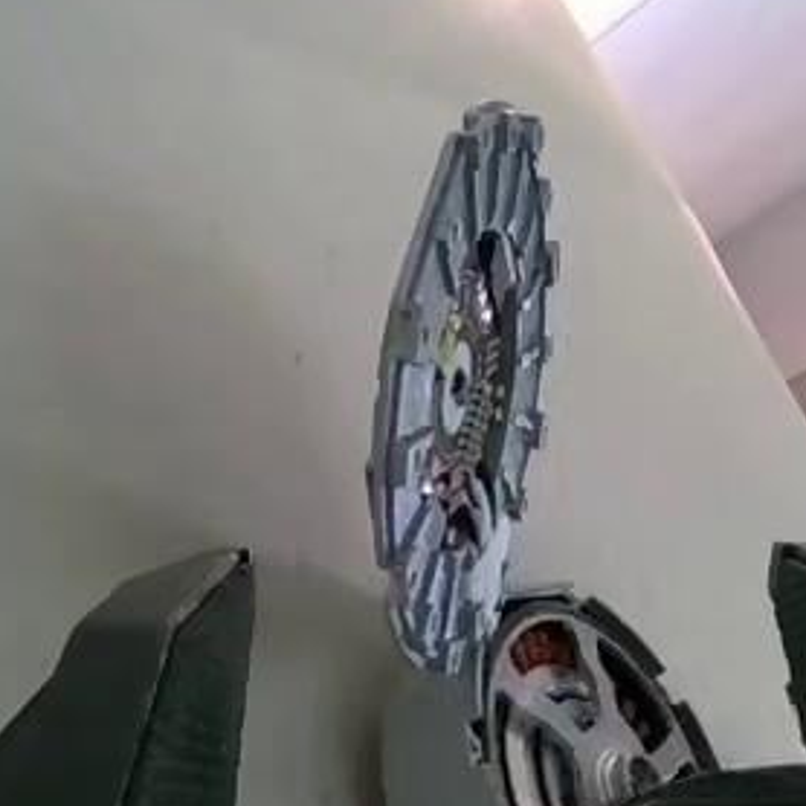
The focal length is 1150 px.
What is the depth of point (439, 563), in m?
0.18
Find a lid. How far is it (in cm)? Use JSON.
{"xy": [494, 262], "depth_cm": 20.3}
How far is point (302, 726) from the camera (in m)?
0.21
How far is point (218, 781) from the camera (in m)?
0.09
